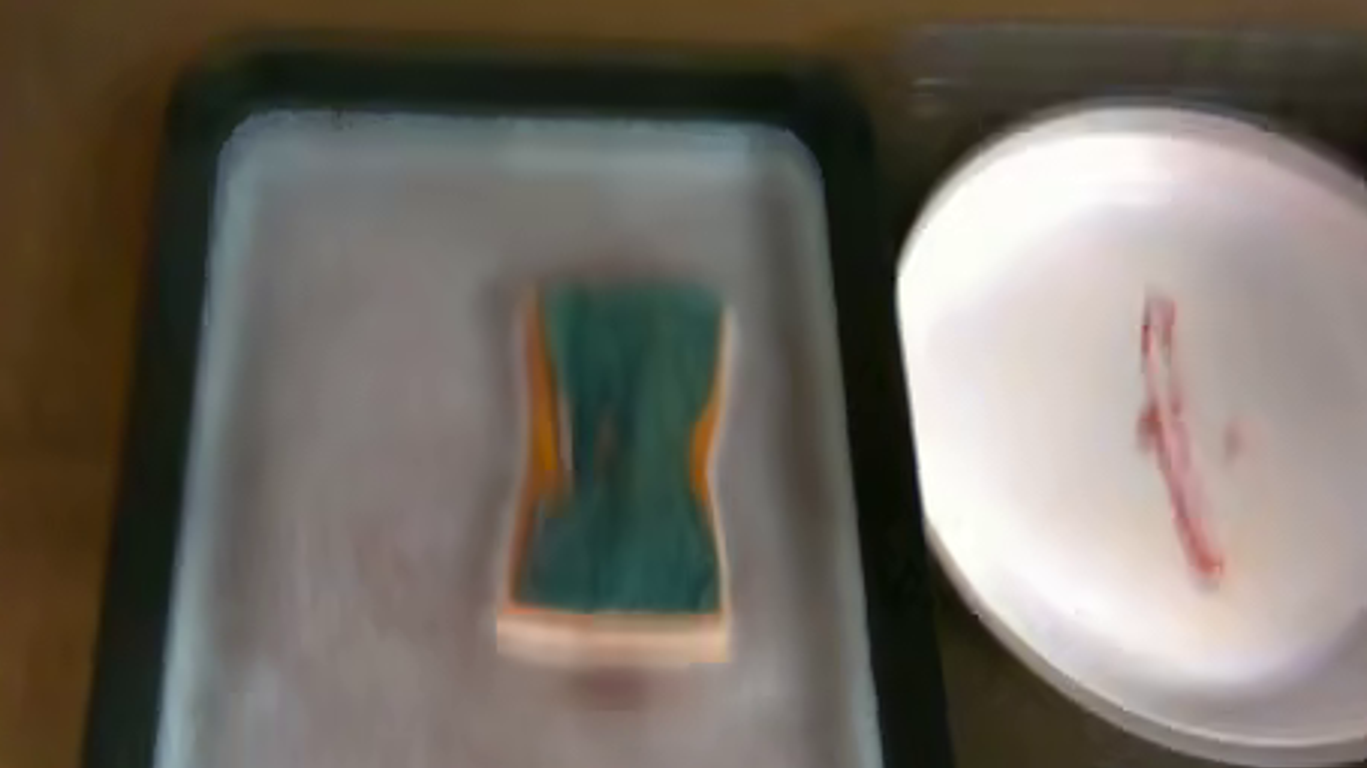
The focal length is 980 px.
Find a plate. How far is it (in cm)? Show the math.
Location: (1233, 477)
Endpoints: (1176, 111), (1274, 766)
Size in the image = sqrt((1274 - 1176)**2 + (766 - 111)**2) = 662 px
Actual size ~ 19.3 cm
Depth = focal length * actual size / size in the image = 980 * 19.3 / 662 = 28.6 cm
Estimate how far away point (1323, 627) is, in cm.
27.0
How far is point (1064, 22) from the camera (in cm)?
31.9
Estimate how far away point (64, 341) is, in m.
0.268
